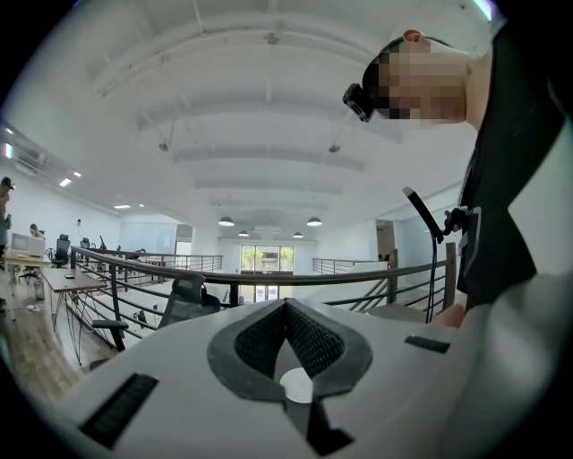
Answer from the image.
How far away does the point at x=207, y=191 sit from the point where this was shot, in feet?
16.7 feet.

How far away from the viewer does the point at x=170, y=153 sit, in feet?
9.5 feet.

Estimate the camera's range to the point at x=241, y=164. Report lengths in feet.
12.9 feet.

